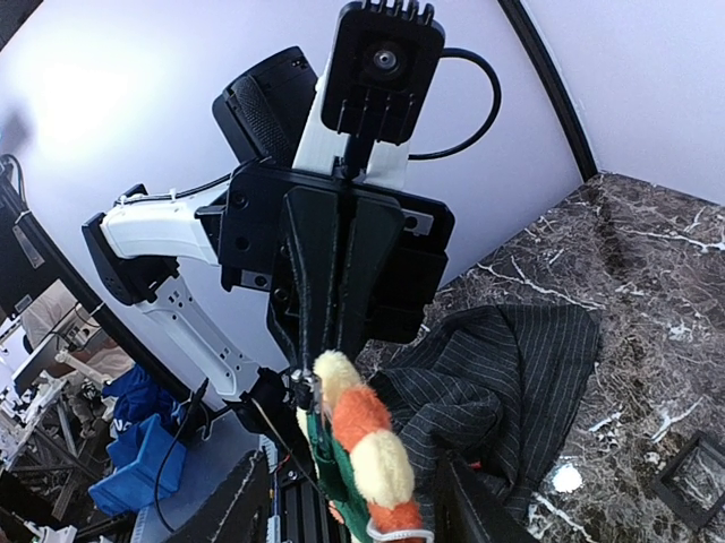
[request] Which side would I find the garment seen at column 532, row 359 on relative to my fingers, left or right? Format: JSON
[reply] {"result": "right"}
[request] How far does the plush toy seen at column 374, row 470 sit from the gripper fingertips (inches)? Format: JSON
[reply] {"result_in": 1.2}
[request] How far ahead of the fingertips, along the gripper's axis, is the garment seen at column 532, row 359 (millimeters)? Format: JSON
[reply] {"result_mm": 285}
